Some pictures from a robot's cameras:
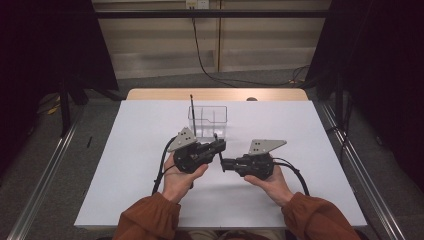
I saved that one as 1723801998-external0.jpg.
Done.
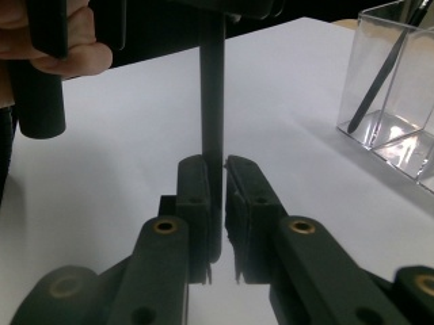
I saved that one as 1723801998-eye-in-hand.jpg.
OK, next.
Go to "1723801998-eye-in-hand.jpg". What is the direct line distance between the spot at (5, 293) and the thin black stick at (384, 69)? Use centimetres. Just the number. 29.8
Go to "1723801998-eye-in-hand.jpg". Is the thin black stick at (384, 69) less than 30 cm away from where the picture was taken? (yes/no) yes
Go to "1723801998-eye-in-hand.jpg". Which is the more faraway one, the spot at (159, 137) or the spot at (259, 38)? spot at (259, 38)
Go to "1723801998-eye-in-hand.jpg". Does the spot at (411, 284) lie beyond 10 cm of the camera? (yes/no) no
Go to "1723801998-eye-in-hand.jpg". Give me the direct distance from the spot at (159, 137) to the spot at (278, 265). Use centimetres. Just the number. 24.1
